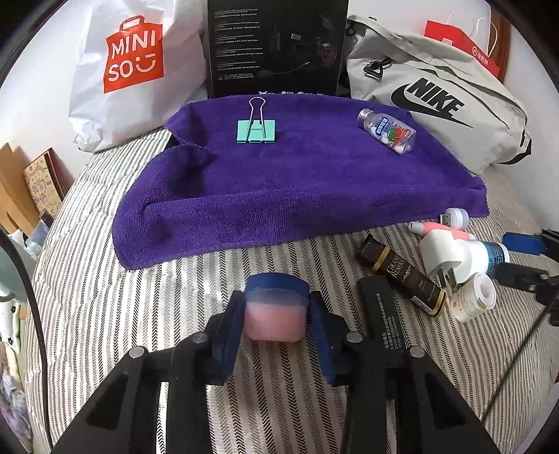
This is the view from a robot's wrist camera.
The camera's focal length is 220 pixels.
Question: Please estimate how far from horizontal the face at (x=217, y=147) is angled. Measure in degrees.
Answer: 3

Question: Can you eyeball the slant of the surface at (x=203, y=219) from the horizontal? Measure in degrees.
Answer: 77

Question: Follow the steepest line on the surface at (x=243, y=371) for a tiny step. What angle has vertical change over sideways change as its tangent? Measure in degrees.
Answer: 0

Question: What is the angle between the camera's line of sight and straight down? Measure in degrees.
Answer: 38

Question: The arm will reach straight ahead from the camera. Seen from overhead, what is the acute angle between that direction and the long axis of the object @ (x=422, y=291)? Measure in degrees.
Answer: 50

